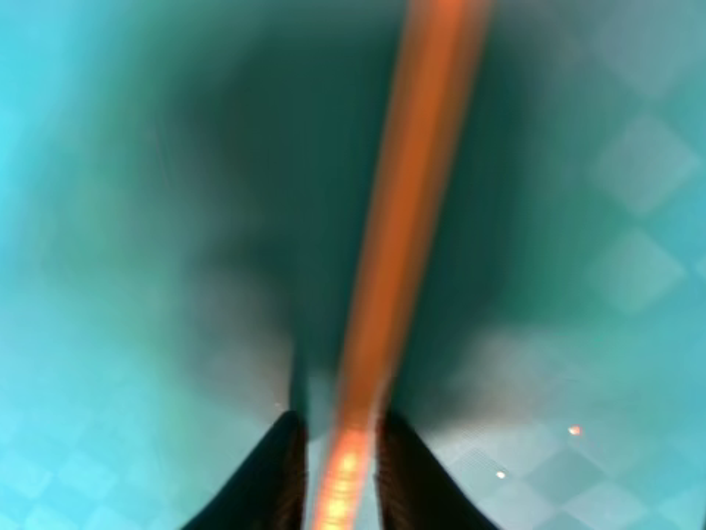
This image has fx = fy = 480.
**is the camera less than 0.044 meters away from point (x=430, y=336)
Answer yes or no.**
No

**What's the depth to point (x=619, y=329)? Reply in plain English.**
That's 0.085 meters.

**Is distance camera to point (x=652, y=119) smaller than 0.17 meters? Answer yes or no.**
Yes

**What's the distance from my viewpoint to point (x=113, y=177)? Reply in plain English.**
Looks like 0.083 meters.

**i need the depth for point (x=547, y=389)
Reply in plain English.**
Looks like 0.091 meters.

